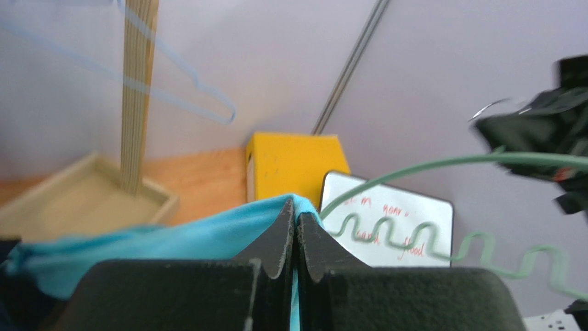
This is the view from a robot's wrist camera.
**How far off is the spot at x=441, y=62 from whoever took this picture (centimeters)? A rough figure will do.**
The depth is 82 cm.

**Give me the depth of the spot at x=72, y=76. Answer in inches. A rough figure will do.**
Roughly 23 in from the viewpoint.

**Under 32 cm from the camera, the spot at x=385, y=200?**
no

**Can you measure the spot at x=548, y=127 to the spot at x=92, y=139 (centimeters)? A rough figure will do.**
Roughly 84 cm.

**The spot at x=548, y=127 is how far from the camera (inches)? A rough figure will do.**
12 in from the camera.

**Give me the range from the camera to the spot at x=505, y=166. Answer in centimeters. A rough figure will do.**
Close to 32 cm.

